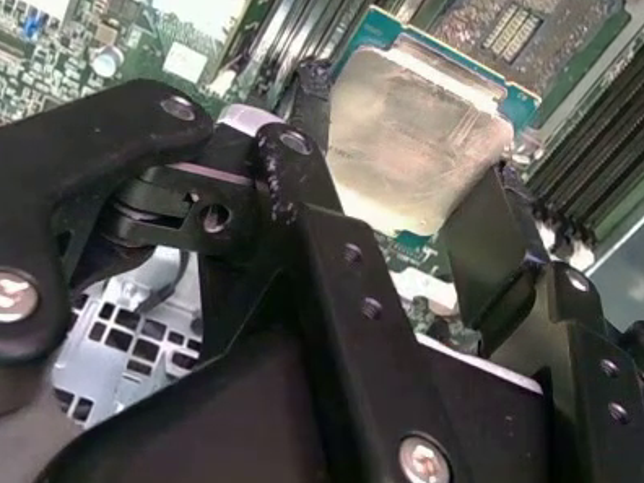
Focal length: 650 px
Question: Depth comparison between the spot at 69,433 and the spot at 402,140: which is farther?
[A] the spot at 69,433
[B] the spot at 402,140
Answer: [B] the spot at 402,140

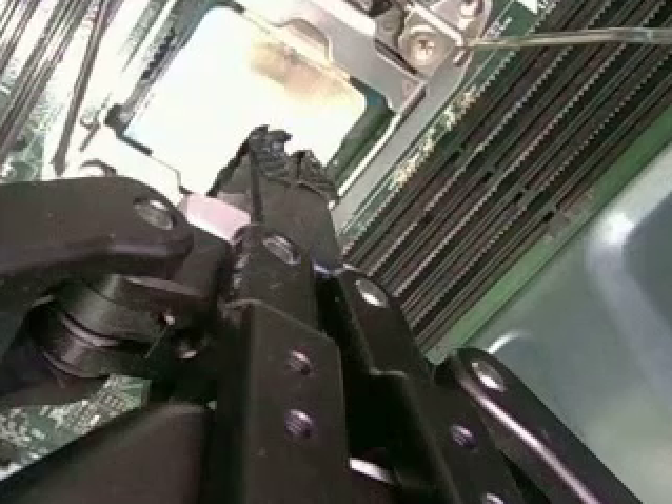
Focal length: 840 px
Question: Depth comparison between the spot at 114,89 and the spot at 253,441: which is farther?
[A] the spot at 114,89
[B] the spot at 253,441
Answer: [A] the spot at 114,89

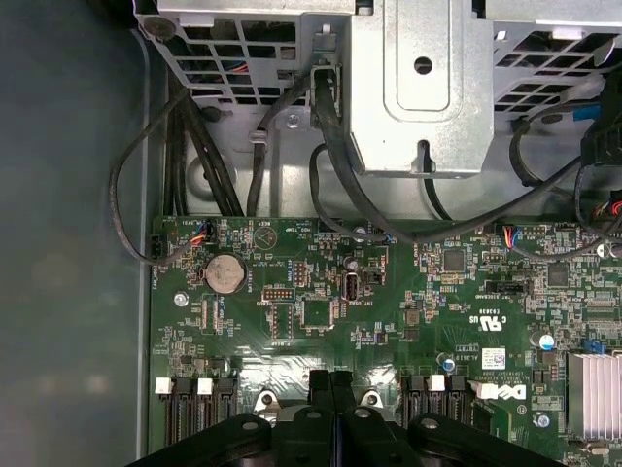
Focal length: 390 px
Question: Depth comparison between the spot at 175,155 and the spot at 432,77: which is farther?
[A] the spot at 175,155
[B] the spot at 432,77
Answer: [A] the spot at 175,155

